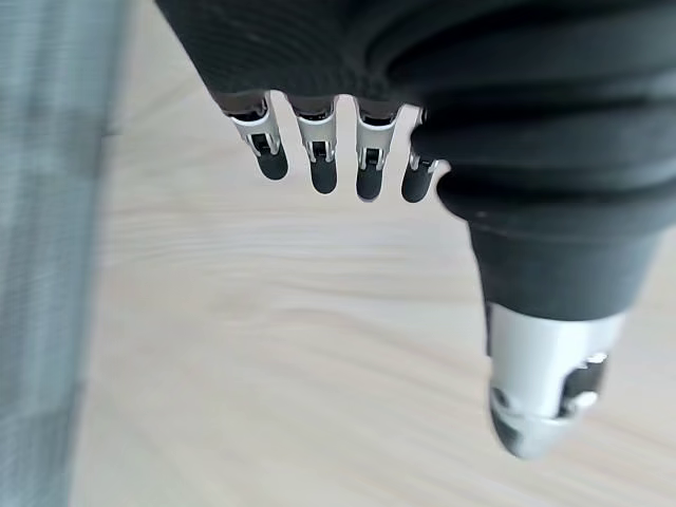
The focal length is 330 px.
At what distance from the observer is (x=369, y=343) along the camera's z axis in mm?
339

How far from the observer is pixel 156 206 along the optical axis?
48.7cm

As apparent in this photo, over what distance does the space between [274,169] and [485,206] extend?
0.125m

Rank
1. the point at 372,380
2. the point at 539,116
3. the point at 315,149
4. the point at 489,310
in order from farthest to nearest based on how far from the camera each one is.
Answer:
the point at 372,380 → the point at 315,149 → the point at 489,310 → the point at 539,116

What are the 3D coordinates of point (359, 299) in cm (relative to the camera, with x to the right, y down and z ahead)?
(1.6, 2.9, 34.4)

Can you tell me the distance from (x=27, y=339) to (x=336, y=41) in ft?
2.315

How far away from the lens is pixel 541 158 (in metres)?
0.054

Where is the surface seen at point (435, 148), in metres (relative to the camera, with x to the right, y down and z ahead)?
(0.018, -0.024, 0.065)

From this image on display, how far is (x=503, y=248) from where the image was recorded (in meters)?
0.066

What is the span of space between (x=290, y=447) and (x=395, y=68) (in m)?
0.392

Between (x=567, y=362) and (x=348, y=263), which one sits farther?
(x=348, y=263)

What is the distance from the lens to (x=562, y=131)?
0.164 ft

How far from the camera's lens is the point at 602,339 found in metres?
0.066

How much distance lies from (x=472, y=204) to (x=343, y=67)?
39 millimetres

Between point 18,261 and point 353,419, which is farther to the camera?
point 18,261

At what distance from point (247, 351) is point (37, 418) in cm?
44.1

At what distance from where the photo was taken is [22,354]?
20.64 inches

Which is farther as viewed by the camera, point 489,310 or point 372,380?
point 372,380

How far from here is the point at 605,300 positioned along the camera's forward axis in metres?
0.061

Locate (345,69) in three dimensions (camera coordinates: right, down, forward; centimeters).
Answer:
(0.0, -4.2, 6.9)

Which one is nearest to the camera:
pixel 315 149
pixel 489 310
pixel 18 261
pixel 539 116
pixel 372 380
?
pixel 539 116

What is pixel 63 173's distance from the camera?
1.807 feet

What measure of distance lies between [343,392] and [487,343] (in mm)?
290
